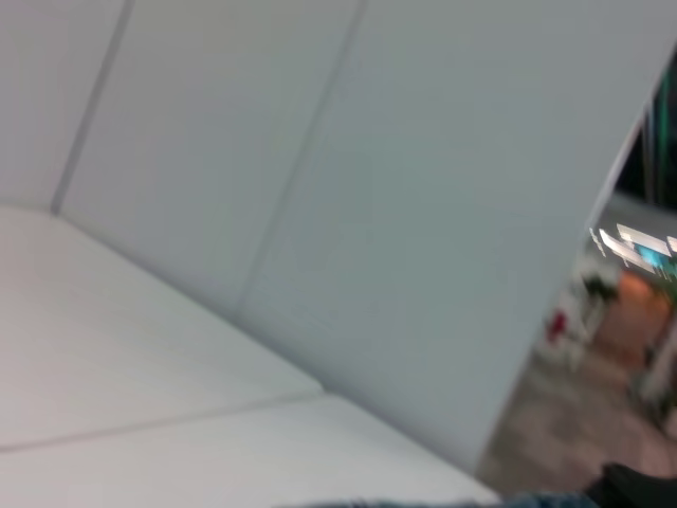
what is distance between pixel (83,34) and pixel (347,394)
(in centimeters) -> Roughly 68.6 cm
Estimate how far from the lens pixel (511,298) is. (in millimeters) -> Roughly 768 mm
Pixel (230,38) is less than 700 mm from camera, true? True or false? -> False
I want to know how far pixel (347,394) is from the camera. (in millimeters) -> Roughly 848 mm
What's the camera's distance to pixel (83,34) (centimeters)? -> Roughly 101.1 cm
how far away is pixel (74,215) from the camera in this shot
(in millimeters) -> Roughly 1090 mm
